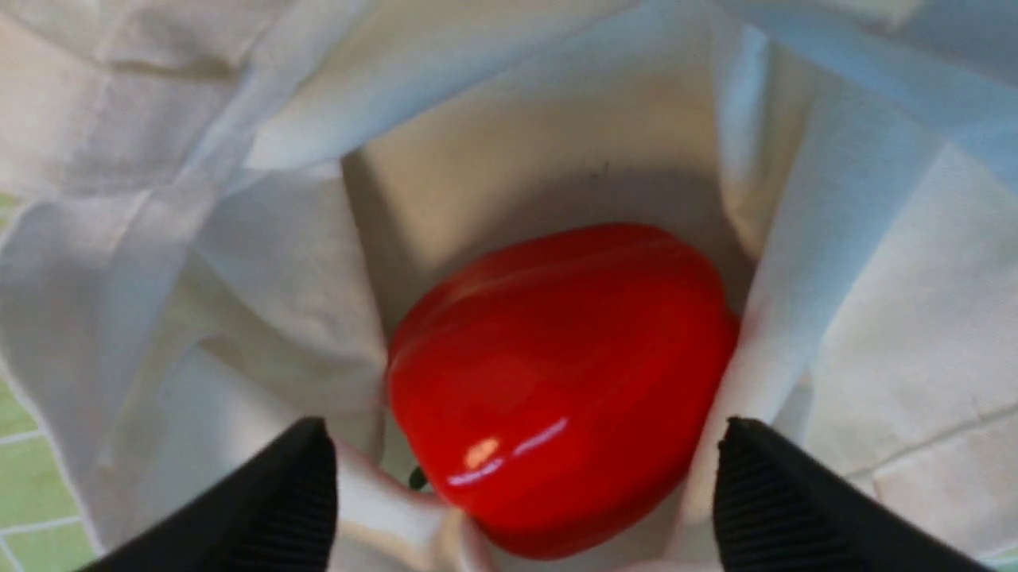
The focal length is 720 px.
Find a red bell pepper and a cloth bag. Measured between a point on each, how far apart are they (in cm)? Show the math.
Red bell pepper: pixel (560, 354), depth ≈ 15.0 cm
Cloth bag: pixel (146, 340), depth ≈ 16.0 cm
Offset across the image ≈ 9.1 cm
Depth offset = 16.0 - 15.0 = 1.0 cm
Distance = sqrt(offset across the image^2 + depth offset^2) = sqrt(9.1^2 + 1.0^2) = 9.2 cm
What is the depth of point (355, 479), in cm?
16.3
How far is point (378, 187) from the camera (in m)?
0.197
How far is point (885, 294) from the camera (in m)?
0.171
